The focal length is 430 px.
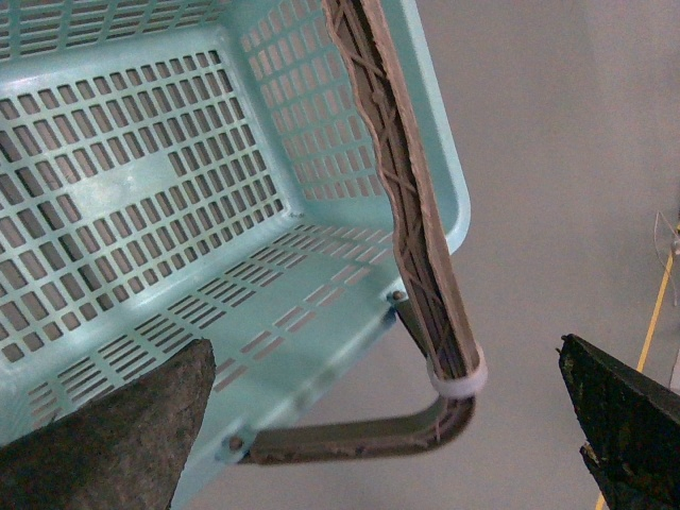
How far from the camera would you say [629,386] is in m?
0.08

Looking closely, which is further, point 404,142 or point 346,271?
point 346,271

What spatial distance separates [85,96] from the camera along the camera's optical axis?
339 mm

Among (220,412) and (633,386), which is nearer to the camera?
(633,386)

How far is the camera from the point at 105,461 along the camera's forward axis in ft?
0.21

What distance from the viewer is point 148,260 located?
0.37 metres

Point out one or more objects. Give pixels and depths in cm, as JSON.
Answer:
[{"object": "basket", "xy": [159, 192], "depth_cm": 37.3}, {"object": "brown handle", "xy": [413, 243], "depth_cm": 13.7}]

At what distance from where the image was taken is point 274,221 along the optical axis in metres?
0.45

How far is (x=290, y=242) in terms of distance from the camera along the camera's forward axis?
0.42m

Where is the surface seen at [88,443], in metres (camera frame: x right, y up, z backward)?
(-0.040, -0.029, -0.067)

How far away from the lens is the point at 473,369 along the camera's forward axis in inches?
6.23

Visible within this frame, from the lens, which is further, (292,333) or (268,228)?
(268,228)

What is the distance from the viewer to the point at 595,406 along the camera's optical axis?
8.9cm

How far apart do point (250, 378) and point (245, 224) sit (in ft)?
0.71

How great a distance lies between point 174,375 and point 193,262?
0.33 metres

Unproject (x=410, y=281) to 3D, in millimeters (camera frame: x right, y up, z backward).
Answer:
(24, -7, -145)

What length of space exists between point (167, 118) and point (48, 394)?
0.789ft

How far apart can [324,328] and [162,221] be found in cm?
19.3
